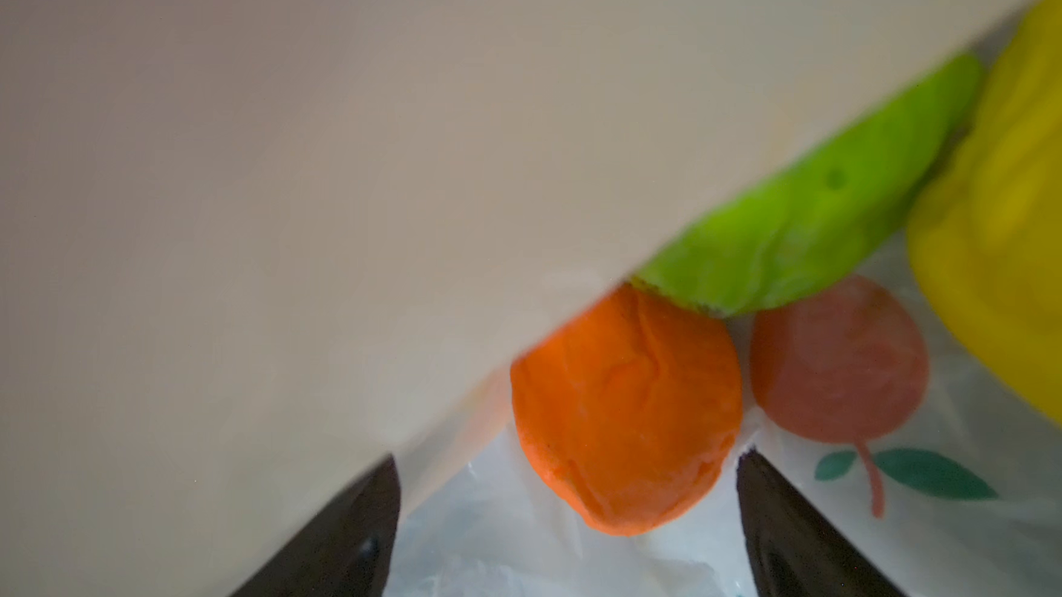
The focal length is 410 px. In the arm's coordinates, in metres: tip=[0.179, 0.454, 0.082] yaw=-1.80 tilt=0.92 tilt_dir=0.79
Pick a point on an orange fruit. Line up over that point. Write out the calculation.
Orange fruit: at (627, 390)
Where the gripper would land: (594, 457)
Error right in the image ~ 0.006 m
Error up in the image ~ 0.017 m
Image right, in the arm's axes = (cos(yaw), sin(yaw)) = (cos(-1.80), sin(-1.80)) = (-0.227, -0.974)
Image up, in the arm's axes = (-sin(yaw), cos(yaw)) = (0.974, -0.227)
Move = error right * image right + error up * image up = 0.006 * (-0.227, -0.974) + 0.017 * (0.974, -0.227) = (0.015, -0.010) m
Target = tip + move = (0.179, 0.454) + (0.015, -0.010) = (0.194, 0.444) m
Length of the move = sqrt(0.015**2 + (-0.010)**2) = 0.018 m
Lined up before moving (within 0.02 m)? 0.018 < 0.02, so yes
